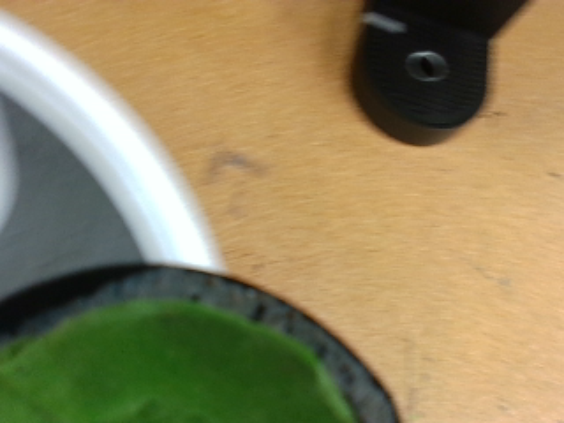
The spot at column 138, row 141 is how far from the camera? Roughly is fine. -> 18 centimetres
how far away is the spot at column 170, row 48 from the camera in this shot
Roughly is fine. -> 41 centimetres
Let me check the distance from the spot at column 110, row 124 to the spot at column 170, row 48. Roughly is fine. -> 26 centimetres
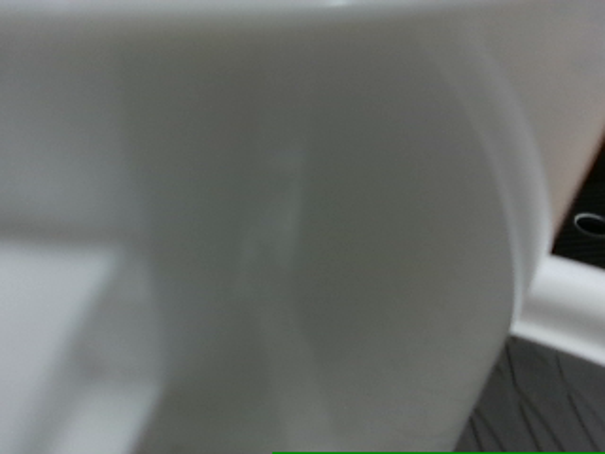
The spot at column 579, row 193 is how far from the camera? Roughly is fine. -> 44 centimetres
